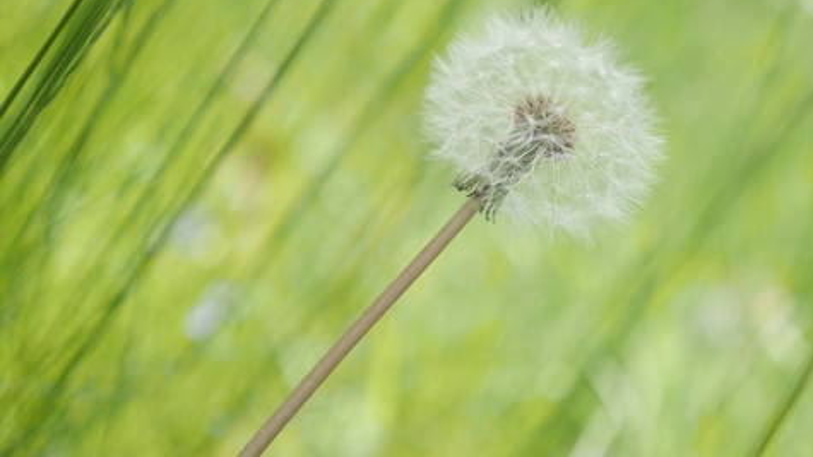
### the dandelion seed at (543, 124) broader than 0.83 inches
yes

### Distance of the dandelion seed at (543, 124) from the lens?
about 32.9 centimetres

